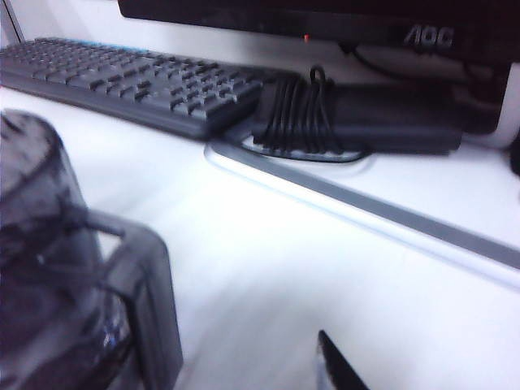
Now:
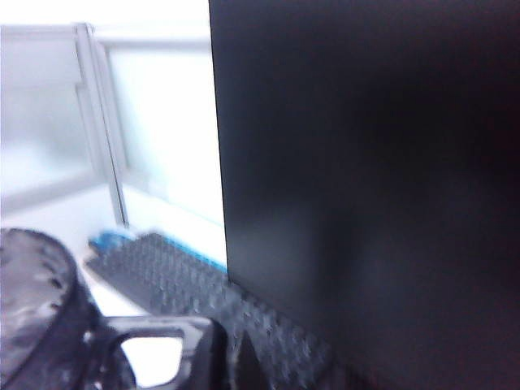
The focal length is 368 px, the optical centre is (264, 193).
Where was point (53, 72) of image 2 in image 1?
out of view
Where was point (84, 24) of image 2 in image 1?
out of view
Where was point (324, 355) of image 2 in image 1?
[251, 84]
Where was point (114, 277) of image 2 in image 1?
out of view
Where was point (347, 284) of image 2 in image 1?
out of view
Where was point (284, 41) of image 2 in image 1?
out of view
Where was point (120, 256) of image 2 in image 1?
[4, 54]
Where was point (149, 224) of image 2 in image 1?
[47, 35]
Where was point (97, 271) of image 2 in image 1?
out of view
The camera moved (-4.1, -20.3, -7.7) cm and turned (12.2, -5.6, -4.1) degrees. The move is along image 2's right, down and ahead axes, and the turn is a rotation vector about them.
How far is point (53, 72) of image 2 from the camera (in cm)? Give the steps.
Match in image 1: out of view, so can't triangulate
Estimated depth ~ 64.3 cm
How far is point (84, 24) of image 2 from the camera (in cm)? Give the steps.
Match in image 1: out of view, so can't triangulate
Estimated depth ~ 65.6 cm
